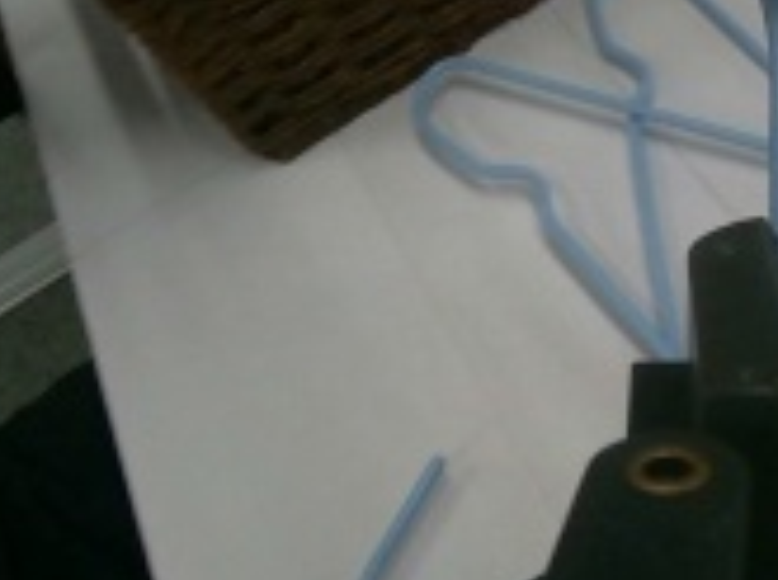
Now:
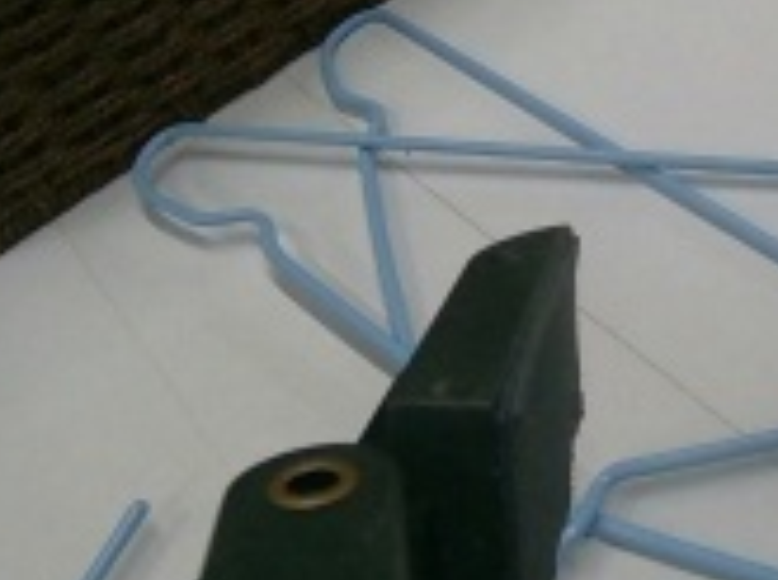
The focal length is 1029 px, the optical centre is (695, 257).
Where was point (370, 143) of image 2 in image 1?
[639, 112]
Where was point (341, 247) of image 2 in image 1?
[609, 219]
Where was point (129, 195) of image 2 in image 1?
[405, 120]
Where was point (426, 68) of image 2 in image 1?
[690, 25]
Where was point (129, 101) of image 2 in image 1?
[411, 29]
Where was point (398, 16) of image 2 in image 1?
out of view
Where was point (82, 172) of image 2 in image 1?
[364, 91]
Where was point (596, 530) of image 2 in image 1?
out of view
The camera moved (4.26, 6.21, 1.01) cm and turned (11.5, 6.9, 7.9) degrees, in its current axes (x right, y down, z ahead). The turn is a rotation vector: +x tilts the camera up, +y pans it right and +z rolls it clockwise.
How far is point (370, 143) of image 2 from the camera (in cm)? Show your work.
Same point in image 1: (639, 112)
Lens distortion: small
Corrected for the turn = (639, 112) rotated by (-11.5, -6.9, -7.9) degrees = (509, 336)
Shift in y = 336 − 143 = 193 px
Pixels from centre = 336 − 257 = 79 px
Depth = (focal length × move down − pixels from centre × move ahead) / shift = (1029 × 6.21 − 79 × 1.01) / 193 = (6390.09 − 79.79) / 193 = 6310.3 / 193 = 32.7 cm
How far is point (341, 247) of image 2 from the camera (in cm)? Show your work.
Same point in image 1: (609, 219)
Lens distortion: small
Corrected for the turn = (609, 219) rotated by (-11.5, -6.9, -7.9) degrees = (490, 449)
Shift in y = 449 − 247 = 202 px
Pixels from centre = 449 − 257 = 192 px
Depth = (focal length × move down − pixels from centre × move ahead) / shift = (1029 × 6.21 − 192 × 1.01) / 202 = (6390.09 − 193.92) / 202 = 6196.17 / 202 = 30.7 cm
